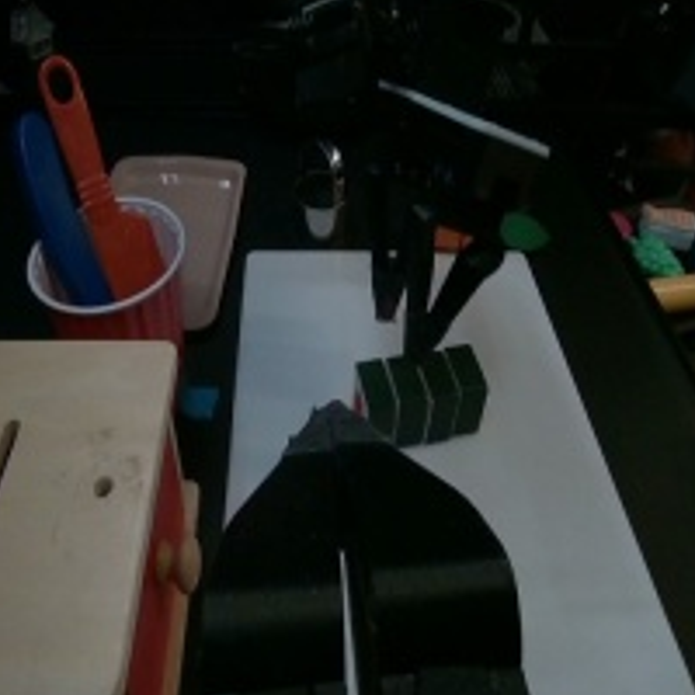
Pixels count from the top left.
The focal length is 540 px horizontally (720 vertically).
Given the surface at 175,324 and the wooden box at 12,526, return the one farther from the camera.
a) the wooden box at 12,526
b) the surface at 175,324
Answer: b
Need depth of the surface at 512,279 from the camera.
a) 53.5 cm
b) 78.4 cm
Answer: a
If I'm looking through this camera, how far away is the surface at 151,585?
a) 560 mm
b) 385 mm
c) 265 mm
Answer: c
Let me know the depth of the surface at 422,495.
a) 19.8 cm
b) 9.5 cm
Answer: b
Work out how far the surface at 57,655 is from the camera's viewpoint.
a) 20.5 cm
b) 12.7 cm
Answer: a
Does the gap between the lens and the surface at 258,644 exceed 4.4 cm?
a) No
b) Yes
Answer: b
